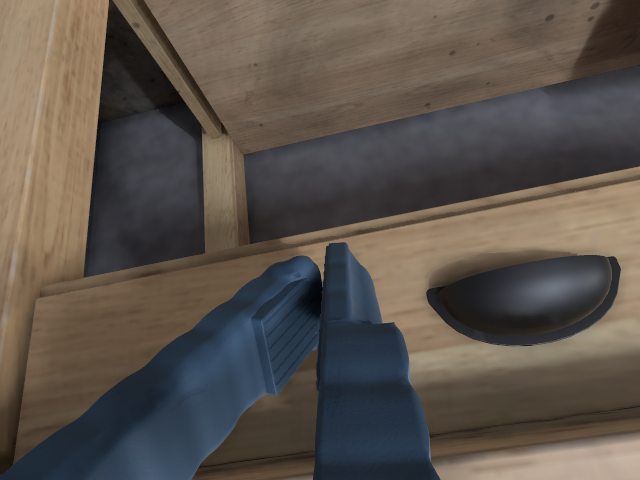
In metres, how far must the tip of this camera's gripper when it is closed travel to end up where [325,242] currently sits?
0.07

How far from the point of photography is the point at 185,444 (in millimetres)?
113

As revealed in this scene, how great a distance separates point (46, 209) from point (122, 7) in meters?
0.42

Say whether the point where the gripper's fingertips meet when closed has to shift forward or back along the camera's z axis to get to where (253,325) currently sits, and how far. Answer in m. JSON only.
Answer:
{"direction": "back", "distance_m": 0.056}

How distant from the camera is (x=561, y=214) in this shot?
244mm

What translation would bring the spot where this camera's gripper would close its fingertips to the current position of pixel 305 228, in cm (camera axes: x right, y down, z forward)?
(-3.6, -4.3, 71.1)

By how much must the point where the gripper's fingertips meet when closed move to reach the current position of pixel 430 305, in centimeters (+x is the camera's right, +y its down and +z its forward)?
(5.9, 1.9, 4.5)

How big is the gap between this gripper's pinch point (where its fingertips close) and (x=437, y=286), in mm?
81

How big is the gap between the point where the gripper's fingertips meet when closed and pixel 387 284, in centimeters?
6.6

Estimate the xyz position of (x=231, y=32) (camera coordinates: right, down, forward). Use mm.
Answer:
(-137, -322, 647)

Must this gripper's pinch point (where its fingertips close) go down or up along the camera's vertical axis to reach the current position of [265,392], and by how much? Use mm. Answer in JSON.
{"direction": "down", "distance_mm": 35}

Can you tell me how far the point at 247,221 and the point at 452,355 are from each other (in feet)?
2.30

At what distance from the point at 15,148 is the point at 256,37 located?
1.433 ft

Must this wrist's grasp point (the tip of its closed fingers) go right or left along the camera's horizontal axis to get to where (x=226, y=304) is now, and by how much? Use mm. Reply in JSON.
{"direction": "left", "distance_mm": 37}

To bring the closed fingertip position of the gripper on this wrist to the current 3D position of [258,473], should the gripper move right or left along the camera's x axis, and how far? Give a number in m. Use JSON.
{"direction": "left", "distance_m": 0.033}

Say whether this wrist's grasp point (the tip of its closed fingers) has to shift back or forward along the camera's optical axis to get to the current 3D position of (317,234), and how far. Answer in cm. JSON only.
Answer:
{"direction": "forward", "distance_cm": 9.1}

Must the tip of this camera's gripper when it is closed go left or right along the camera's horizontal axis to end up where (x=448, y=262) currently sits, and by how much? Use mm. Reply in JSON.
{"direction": "right", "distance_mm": 72}

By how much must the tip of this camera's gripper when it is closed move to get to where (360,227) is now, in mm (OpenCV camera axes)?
(23, -27, 87)

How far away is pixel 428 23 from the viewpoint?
68.1cm

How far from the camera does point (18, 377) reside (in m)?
0.28
